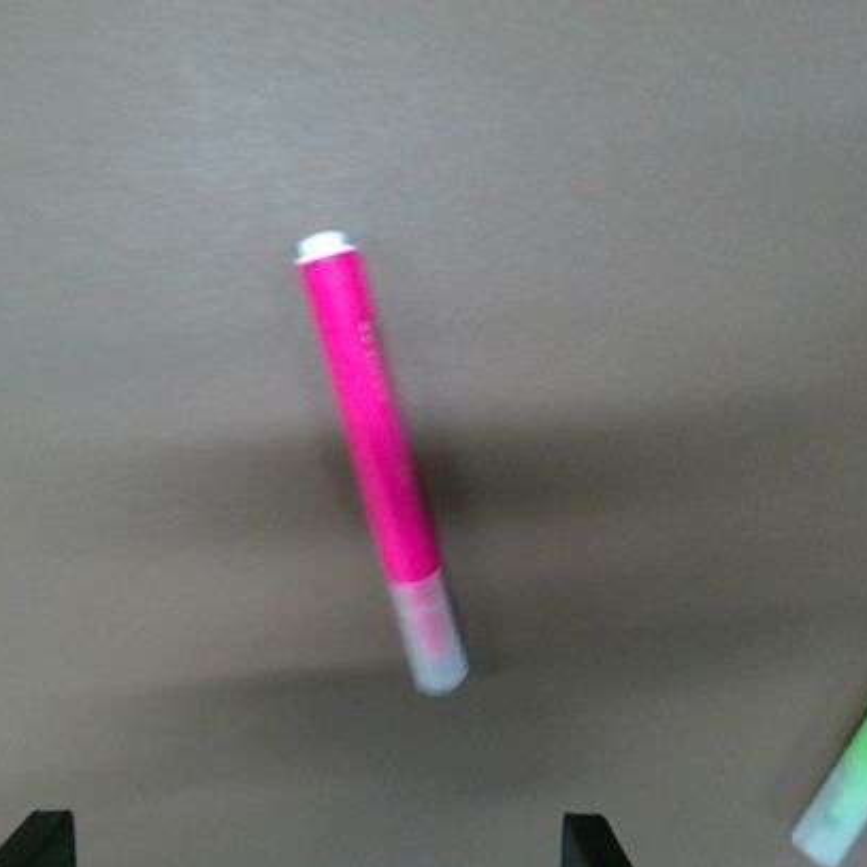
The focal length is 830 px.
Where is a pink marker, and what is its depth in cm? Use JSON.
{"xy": [331, 265], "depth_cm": 21.3}
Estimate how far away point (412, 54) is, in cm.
20.9
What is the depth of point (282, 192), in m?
0.217
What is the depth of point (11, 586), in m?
0.243
